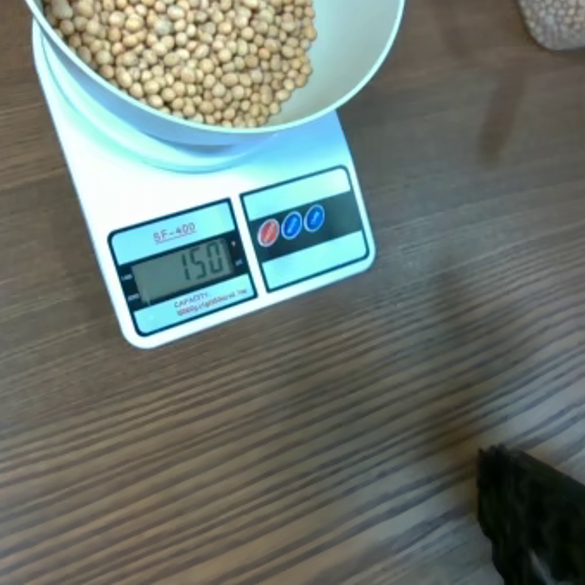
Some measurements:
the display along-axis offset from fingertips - 19.3cm.
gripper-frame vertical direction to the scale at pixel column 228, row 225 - Down.
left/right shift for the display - Left: 2.0cm.
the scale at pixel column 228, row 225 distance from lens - 29.8cm.
